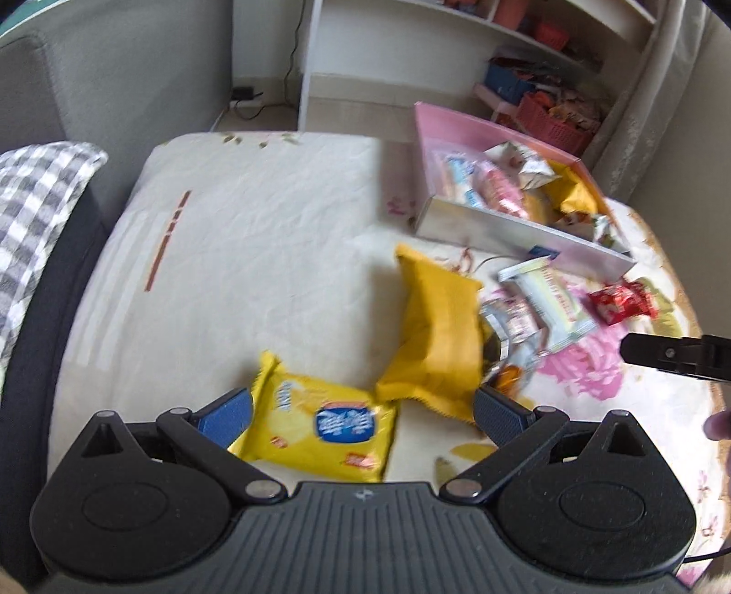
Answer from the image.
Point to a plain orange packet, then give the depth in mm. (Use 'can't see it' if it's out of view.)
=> <436, 338>, 193 mm
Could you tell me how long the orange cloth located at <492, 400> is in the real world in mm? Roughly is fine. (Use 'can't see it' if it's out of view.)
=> can't see it
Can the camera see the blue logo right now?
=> yes
